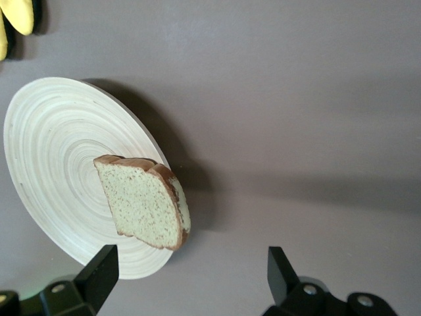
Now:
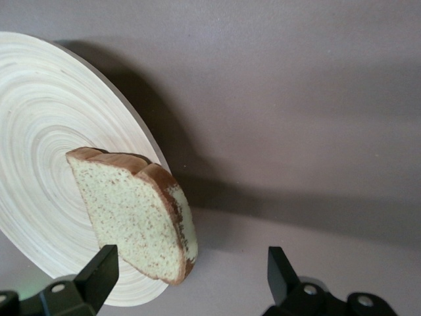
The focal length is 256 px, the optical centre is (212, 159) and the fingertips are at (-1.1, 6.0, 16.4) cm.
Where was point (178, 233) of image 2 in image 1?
[176, 209]
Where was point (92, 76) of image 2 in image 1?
[114, 104]
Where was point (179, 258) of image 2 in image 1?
[177, 228]
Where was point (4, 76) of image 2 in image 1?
[49, 105]
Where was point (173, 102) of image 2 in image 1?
[171, 120]
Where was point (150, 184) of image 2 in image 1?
[157, 177]
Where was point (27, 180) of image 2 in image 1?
[59, 182]
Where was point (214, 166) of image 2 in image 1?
[203, 166]
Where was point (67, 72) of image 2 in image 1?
[97, 102]
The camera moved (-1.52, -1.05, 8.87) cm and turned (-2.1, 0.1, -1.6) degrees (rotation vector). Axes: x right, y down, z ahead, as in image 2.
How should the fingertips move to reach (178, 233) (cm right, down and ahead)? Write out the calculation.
Match in image 1: (176, 209)
Lens distortion: small
Corrected for the turn = (176, 209) rotated by (2.1, -0.1, 1.6) degrees = (175, 198)
Disparity in y = 198 − 233 = -35 px
Pixels from centre = 198 − 159 = 39 px
Depth = (focal length × move down − pixels from centre × move ahead) ÷ disparity = (256 × (-1.05) − 39 × 8.87) ÷ (-35) = (-268.8 − 345.93) ÷ (-35) = -614.73 ÷ (-35) = 17.6 cm
Right of the camera = (x − centre x) × depth ÷ focal length = (178 − 212) × 17.6 ÷ 256 = -2.3 cm
Down from the camera = (y − centre y) × depth ÷ focal length = (233 − 159) × 17.6 ÷ 256 = 5.1 cm
From the fingertips = (right, down, depth) − fingertips = (-2.3, 5.1, 17.6) − (-1.1, 6.0, 16.4) = (-1.2, -0.9, 1.2) cm
Is that point where the fingertips would close? maybe
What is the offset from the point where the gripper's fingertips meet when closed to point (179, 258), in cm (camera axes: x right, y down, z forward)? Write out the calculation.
Match in image 1: (177, 228)
Lens distortion: small
Corrected for the turn = (177, 228) rotated by (2.1, -0.1, 1.6) degrees = (175, 217)
Disparity in y = 217 − 258 = -41 px
Pixels from centre = 217 − 159 = 58 px
Depth = (focal length × move down − pixels from centre × move ahead) ÷ disparity = (256 × (-1.05) − 58 × 8.87) ÷ (-41) = (-268.8 − 514.46) ÷ (-41) = -783.26 ÷ (-41) = 19.1 cm
Right of the camera = (x − centre x) × depth ÷ focal length = (179 − 212) × 19.1 ÷ 256 = -2.5 cm
Down from the camera = (y − centre y) × depth ÷ focal length = (258 − 159) × 19.1 ÷ 256 = 7.4 cm
From the fingertips = (right, down, depth) − fingertips = (-2.5, 7.4, 19.1) − (-1.1, 6.0, 16.4) = (-1.4, 1.4, 2.7) cm
Is that point where the fingertips would close? no
